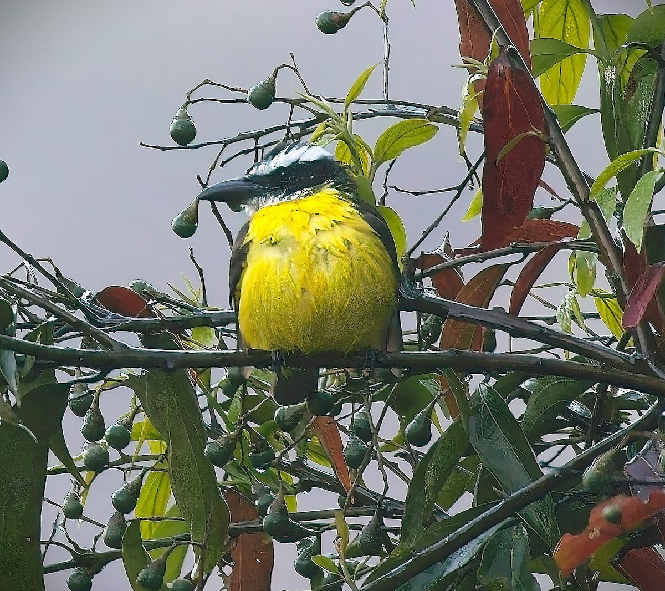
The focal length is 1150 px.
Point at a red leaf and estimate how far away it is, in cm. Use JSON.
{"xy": [520, 161], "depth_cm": 51.6}
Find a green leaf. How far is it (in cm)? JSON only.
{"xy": [184, 452], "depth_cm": 54.3}
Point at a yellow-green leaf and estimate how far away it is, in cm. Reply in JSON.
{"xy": [403, 138], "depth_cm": 58.4}
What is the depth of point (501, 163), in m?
0.516
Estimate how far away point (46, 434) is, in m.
0.534
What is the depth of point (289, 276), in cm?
57.1
